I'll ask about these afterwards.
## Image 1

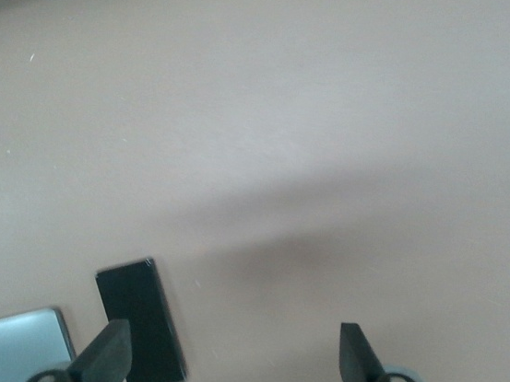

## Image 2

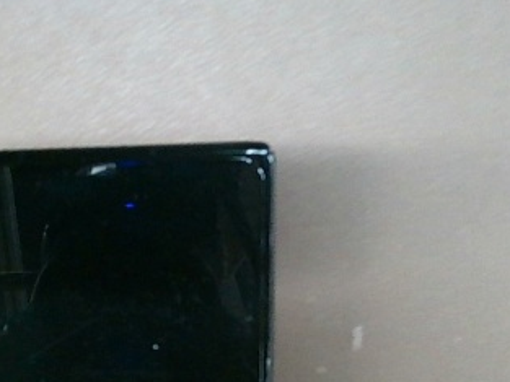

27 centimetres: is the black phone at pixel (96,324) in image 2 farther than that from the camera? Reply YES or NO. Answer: NO.
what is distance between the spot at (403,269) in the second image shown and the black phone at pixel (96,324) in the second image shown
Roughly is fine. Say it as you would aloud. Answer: Eight centimetres.
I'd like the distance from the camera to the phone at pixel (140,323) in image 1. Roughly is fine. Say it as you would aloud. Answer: Forty-two centimetres.
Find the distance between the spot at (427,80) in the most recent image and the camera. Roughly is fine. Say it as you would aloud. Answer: Fifteen centimetres.
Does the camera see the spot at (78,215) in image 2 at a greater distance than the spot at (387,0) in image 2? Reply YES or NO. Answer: NO.
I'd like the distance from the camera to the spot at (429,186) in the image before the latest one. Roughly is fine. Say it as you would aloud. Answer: Forty centimetres.
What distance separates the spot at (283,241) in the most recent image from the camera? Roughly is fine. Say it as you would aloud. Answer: Fifteen centimetres.
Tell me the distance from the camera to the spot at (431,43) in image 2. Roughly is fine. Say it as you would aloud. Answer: Fifteen centimetres.
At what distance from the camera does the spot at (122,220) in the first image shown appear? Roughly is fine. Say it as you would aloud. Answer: Forty-three centimetres.
